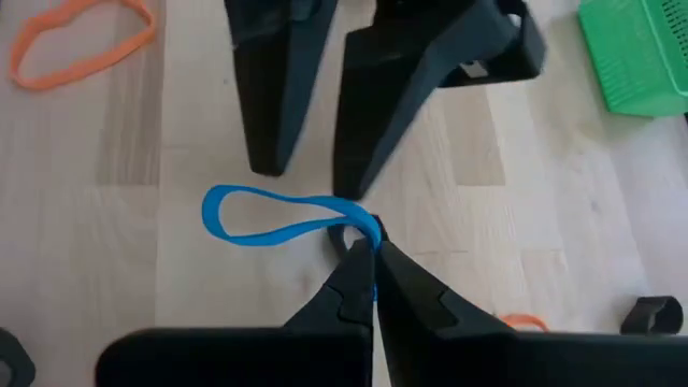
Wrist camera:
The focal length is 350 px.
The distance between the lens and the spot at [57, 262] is 151 mm.
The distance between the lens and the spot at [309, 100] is 90 mm.
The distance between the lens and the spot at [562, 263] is 266 mm.
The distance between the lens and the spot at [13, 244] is 147 mm.
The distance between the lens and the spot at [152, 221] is 169 mm.
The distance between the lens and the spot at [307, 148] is 212 mm.
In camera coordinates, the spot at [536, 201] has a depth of 273 mm.
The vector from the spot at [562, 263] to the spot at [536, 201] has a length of 51 mm.
